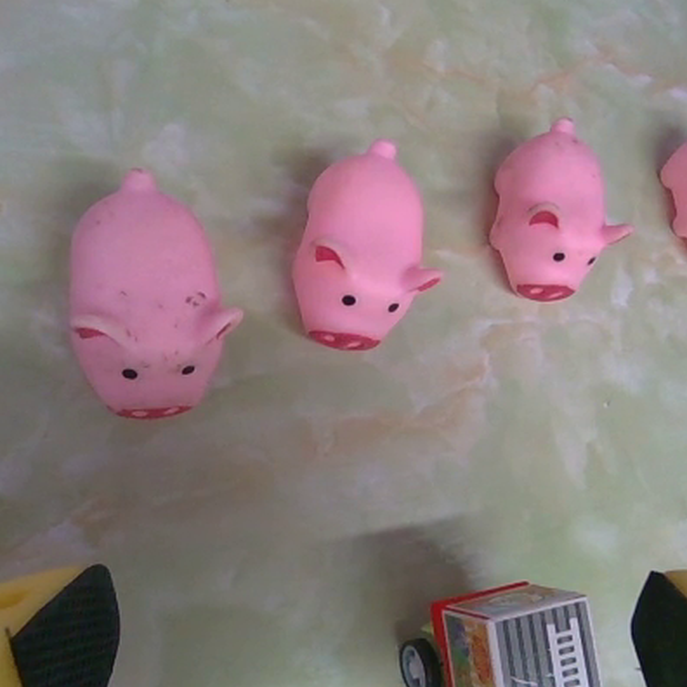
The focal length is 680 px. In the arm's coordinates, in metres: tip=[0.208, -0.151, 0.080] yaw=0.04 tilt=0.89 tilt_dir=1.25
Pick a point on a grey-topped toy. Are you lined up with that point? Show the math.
Grey-topped toy: pixel (519, 668)
Where the gripper would land, going straight down: (260, 558)
Offset right in the picture ≈ 0.044 m
Offset up in the picture ≈ -0.021 m
Picture right, in the arm's axes = (cos(yaw), sin(yaw)) = (cos(0.04), sin(0.04)) = (0.999, 0.040)
Picture up, in the arm's axes = (-sin(yaw), cos(yaw)) = (-0.040, 0.999)
Move = offset right × picture right + offset up × picture up = 0.044 × (0.999, 0.040) + (-0.021) × (-0.040, 0.999) = (0.045, -0.019) m
Goal = tip + move = (0.208, -0.151) + (0.045, -0.019) = (0.253, -0.170) m
Distance to move = √(0.045² + (-0.019)²) = 0.049 m
Lined up (within 0.02 m)? 0.049 ≥ 0.02, so no
